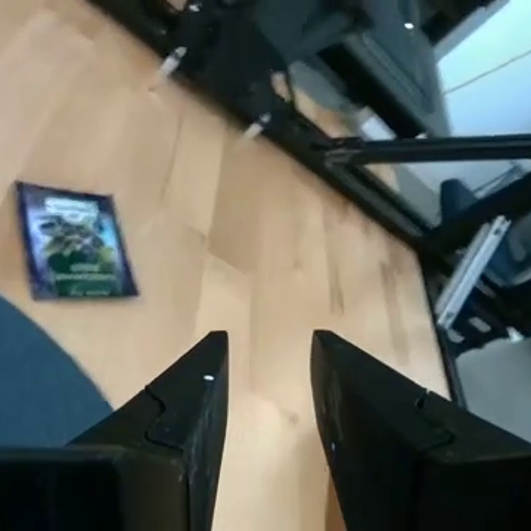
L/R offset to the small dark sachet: left: 10.4cm
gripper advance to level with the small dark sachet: 17.7cm
